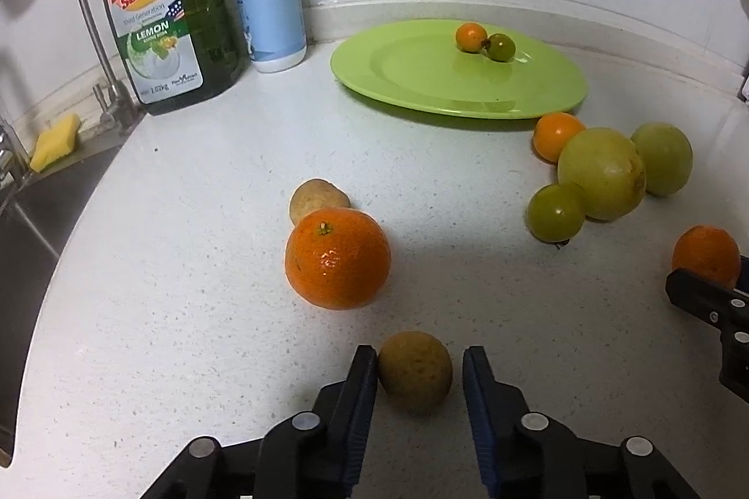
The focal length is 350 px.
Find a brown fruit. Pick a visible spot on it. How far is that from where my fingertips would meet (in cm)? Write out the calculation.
Where the fingertips would meet: at (418, 358), depth: about 13.1 cm
Brown fruit: at (415, 371), depth: about 10.9 cm
Ahead = object depth - fingertip depth = 10.9 - 13.1 = -2.2 cm
Right of the fingertips: about -0.1 cm
Down from the fingertips: about -0.1 cm
Straight-line distance = sqrt(ahead^2 + right^2 + down^2) = sqrt((-2.2)^2 + (-0.1)^2 + (-0.1)^2) = 2.2 cm
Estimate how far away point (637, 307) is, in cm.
14.9
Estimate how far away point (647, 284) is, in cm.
15.7
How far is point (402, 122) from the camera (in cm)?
22.7
